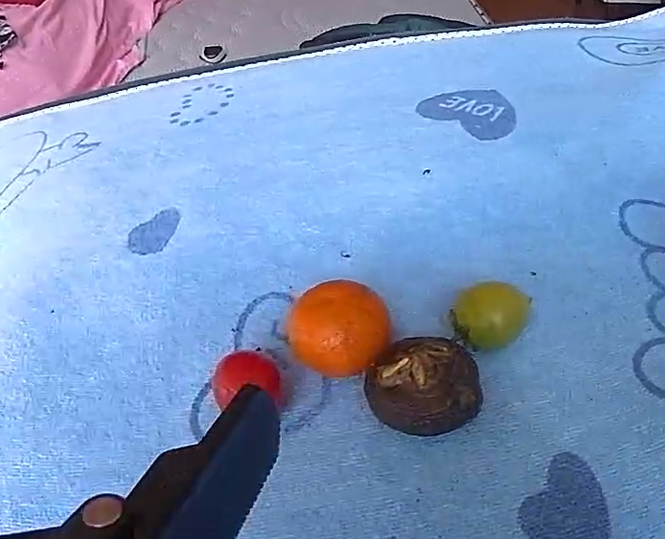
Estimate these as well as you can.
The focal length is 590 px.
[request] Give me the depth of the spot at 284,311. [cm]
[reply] about 26.5 centimeters
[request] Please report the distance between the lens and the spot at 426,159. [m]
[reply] about 0.336 meters
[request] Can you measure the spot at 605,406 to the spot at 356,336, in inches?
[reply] about 3.8 inches
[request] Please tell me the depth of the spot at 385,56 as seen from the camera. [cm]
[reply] about 47.5 centimeters
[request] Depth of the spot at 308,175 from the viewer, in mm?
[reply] about 342 millimeters
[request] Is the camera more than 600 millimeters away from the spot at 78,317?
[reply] no
